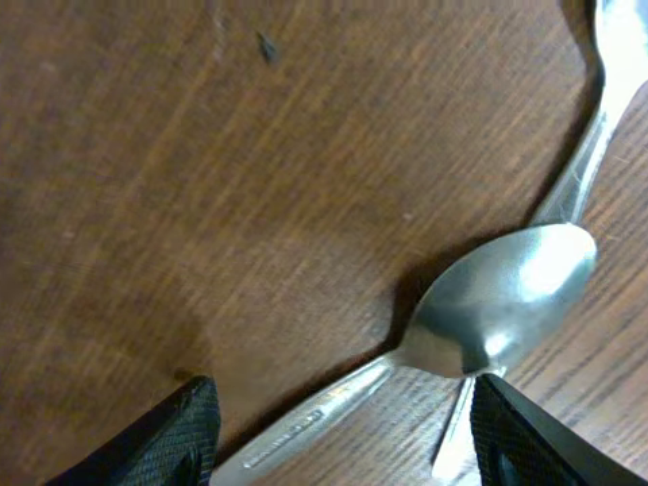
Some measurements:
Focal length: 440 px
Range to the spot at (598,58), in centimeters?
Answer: 7.9
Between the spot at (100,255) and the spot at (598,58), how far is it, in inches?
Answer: 4.2
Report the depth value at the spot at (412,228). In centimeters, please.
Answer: 9.0
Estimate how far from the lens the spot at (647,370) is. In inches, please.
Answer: 4.0
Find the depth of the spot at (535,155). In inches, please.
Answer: 3.4
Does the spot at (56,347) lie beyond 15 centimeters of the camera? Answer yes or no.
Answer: No
